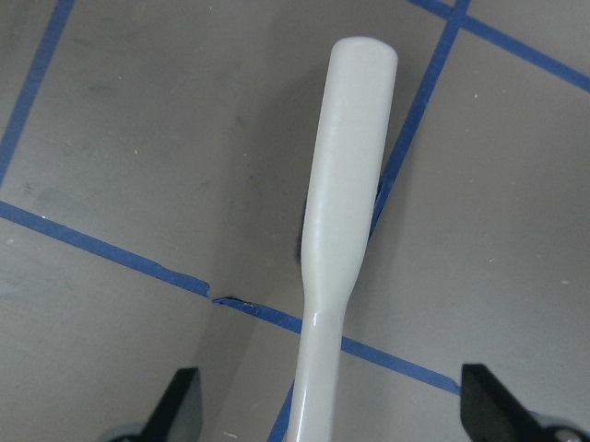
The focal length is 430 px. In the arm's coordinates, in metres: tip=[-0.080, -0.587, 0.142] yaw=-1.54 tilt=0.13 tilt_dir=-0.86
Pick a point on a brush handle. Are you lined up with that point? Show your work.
Brush handle: pixel (363, 63)
Going straight down, the gripper lands at: (305, 323)
Error right in the image: about 0.035 m
Error up in the image: about 0.143 m
Image right, in the arm's axes = (cos(yaw), sin(yaw)) = (cos(-1.54), sin(-1.54)) = (0.031, -1.000)
Image up, in the arm's axes = (-sin(yaw), cos(yaw)) = (1.000, 0.031)
Move = error right * image right + error up * image up = 0.035 * (0.031, -1.000) + 0.143 * (1.000, 0.031) = (0.144, -0.031) m
Target = tip + move = (-0.080, -0.587) + (0.144, -0.031) = (0.064, -0.618) m
Length of the move = sqrt(0.144^2 + (-0.031)^2) = 0.147 m
Lined up (within 0.02 m)? 0.147 >= 0.02, so no
